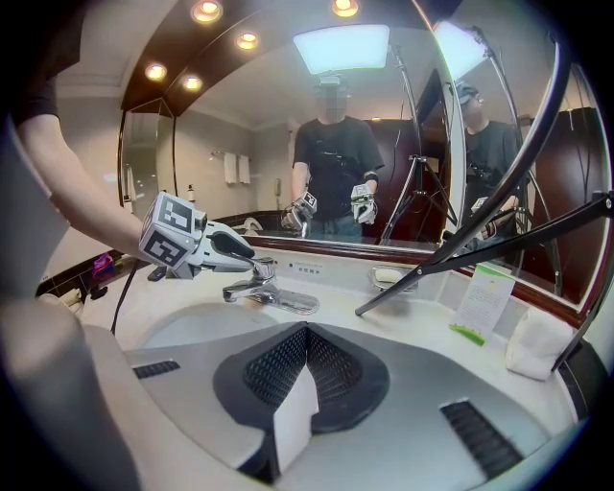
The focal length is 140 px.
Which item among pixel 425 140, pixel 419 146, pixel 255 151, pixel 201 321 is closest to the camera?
pixel 201 321

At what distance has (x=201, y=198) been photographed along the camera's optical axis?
126.4 centimetres

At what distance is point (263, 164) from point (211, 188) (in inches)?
31.59

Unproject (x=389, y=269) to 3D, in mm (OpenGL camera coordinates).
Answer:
(176, -49, -286)

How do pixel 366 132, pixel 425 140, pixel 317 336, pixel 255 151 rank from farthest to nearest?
pixel 255 151 → pixel 425 140 → pixel 366 132 → pixel 317 336

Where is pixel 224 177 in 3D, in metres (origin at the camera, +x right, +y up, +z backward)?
(-0.964, 0.806, -1.455)

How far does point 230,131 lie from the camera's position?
137.1 cm

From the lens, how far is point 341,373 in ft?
0.227

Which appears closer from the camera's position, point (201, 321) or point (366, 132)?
point (201, 321)

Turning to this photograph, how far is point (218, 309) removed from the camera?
12.47 inches

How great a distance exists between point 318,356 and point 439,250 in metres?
0.161

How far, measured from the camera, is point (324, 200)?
921 millimetres

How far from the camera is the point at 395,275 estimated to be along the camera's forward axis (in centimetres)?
26.9

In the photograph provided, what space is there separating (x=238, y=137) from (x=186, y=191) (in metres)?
0.985

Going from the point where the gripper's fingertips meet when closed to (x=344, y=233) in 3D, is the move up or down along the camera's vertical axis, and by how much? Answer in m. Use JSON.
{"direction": "up", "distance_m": 0.145}

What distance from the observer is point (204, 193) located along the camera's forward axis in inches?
50.43

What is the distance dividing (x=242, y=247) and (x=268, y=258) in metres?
0.080

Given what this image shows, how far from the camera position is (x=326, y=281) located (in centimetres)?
39.4

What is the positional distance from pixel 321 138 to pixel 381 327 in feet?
3.201

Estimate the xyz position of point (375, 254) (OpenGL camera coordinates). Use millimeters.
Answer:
(157, -17, -321)

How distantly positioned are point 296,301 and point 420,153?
0.667m

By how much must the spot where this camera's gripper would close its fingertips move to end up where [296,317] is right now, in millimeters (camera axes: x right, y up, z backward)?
(-18, -102, -194)

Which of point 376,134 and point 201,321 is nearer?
point 201,321

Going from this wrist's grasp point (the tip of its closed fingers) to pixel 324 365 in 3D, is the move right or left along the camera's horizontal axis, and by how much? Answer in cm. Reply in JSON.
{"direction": "right", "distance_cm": 1.8}

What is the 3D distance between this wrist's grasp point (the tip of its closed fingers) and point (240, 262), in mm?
185

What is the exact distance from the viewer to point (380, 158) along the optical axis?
0.742 meters

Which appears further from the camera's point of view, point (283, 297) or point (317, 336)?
point (283, 297)
